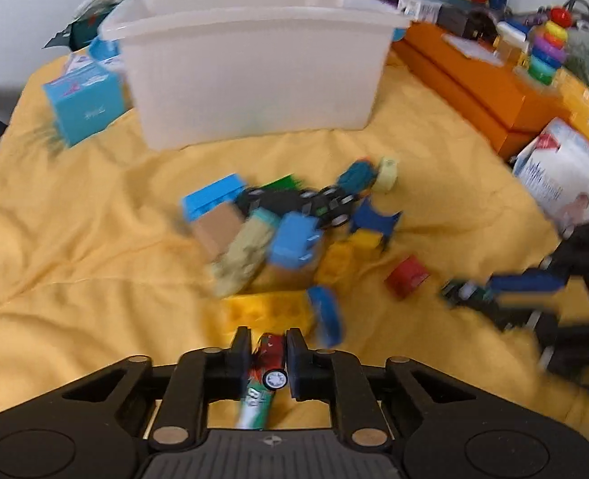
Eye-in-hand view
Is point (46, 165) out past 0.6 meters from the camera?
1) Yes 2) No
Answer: 2
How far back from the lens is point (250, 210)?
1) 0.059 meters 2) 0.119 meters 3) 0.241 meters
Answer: 3
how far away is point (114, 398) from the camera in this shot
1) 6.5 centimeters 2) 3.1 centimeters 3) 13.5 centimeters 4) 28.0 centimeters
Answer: 1
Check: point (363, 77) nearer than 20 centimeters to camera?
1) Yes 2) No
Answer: 2
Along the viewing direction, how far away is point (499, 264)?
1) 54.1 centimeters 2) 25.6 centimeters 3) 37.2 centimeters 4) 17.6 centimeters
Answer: 2
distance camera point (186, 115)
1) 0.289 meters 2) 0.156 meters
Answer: 1
